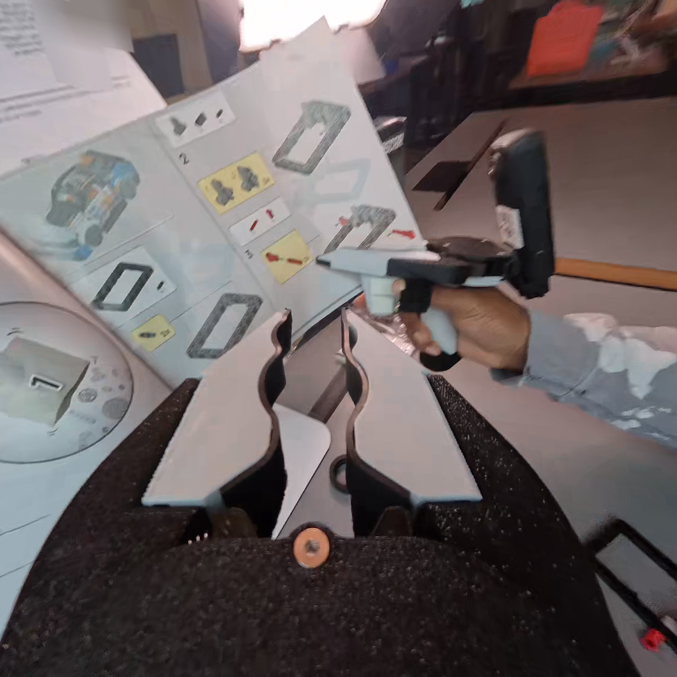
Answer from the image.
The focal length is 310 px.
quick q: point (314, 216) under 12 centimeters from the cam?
No.
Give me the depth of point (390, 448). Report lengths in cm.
7.4 centimeters.
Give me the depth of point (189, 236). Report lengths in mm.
242 millimeters.
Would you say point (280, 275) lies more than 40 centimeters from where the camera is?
No.
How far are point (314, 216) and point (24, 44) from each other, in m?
0.213 meters.
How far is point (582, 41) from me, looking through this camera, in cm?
194.4 centimeters.
